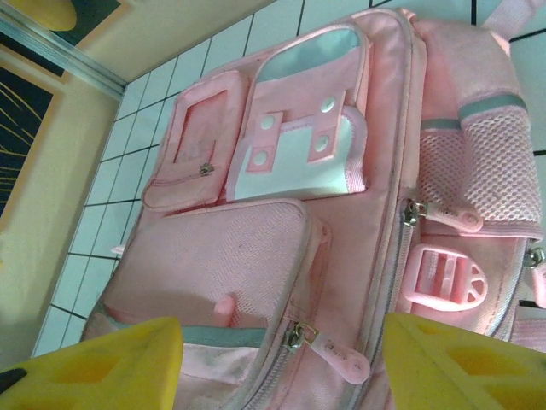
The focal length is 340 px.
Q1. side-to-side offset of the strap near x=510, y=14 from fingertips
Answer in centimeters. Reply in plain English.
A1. With respect to the gripper tips, the lateral displacement of the strap near x=510, y=14 is 18.6 cm to the right.

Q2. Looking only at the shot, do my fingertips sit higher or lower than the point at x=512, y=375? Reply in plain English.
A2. The fingertips are higher in the shot.

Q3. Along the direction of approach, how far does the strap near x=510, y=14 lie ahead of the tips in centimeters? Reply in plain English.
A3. Ignoring sideways offset, the strap near x=510, y=14 is ahead of the fingertips along the approach axis by 23.8 cm.

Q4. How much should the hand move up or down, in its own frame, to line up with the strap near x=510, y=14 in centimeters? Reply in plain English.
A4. In the gripper's own frame, the strap near x=510, y=14's up/down displacement from the approach line is 9.1 cm up.

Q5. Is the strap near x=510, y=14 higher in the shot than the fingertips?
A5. Yes.

